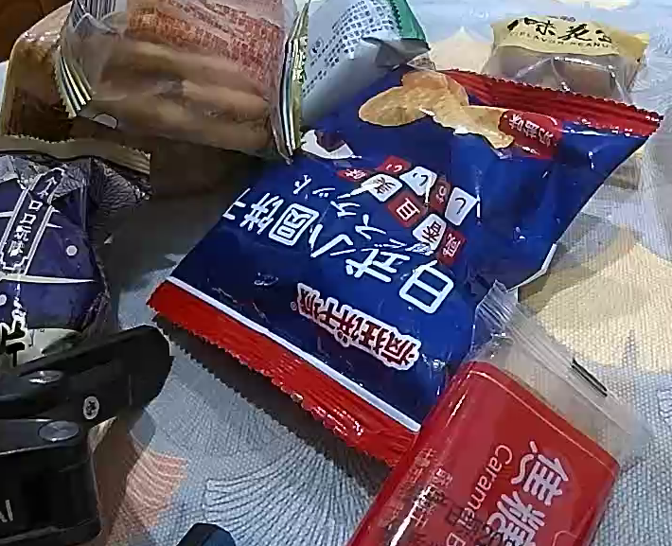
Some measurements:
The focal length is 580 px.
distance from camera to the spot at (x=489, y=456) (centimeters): 9.1
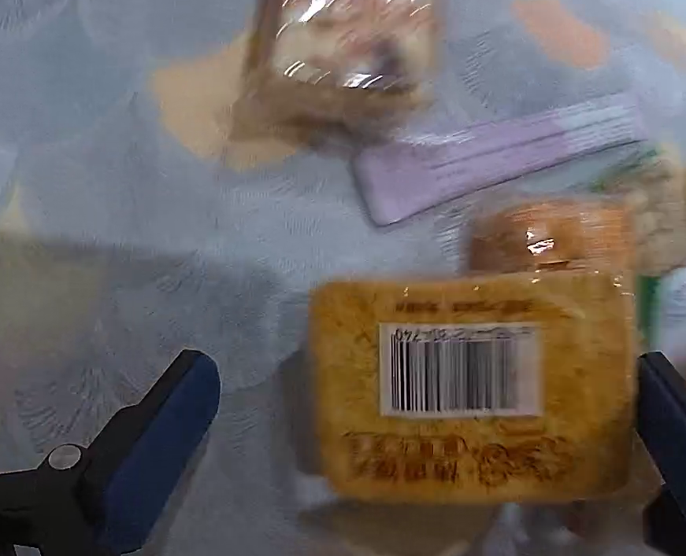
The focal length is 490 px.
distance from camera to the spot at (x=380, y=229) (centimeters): 15.0
